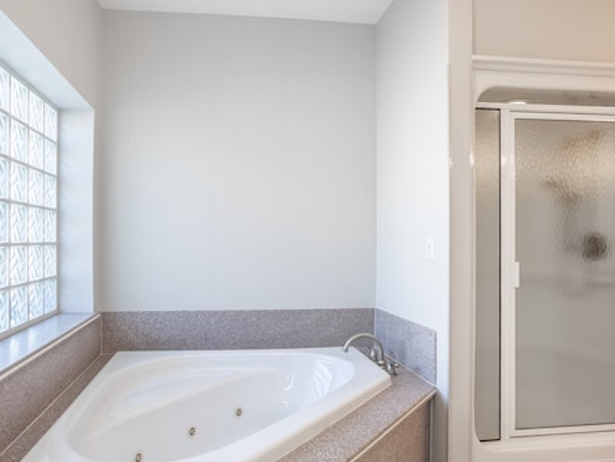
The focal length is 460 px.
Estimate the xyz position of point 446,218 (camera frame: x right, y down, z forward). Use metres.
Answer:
(0.60, -0.05, 2.03)

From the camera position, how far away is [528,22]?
7.00 ft

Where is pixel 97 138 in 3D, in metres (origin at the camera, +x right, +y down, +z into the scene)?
(-1.17, -0.51, 2.53)

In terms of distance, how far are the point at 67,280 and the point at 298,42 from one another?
75.1 inches

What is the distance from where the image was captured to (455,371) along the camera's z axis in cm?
202

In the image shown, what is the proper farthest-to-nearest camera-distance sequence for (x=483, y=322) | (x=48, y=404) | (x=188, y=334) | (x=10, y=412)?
1. (x=188, y=334)
2. (x=483, y=322)
3. (x=48, y=404)
4. (x=10, y=412)

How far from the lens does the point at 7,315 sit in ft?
6.12

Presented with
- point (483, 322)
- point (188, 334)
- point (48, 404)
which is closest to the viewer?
point (48, 404)

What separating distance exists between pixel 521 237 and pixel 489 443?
96 cm

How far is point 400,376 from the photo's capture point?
2.29 metres

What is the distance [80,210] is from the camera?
8.07ft

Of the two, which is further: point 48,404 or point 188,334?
point 188,334

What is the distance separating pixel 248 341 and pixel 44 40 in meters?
1.82

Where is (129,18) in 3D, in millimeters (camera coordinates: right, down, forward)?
(-1029, -1225, 2648)

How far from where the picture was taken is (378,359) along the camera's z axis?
2.43m

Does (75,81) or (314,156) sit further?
(314,156)

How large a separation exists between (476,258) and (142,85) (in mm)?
2053

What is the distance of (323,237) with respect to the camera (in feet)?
9.22

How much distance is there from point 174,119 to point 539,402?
7.94 ft

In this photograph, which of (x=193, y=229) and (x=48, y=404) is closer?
(x=48, y=404)

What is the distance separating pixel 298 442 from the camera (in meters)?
1.51

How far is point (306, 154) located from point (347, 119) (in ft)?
1.10

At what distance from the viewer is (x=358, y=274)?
9.34 ft
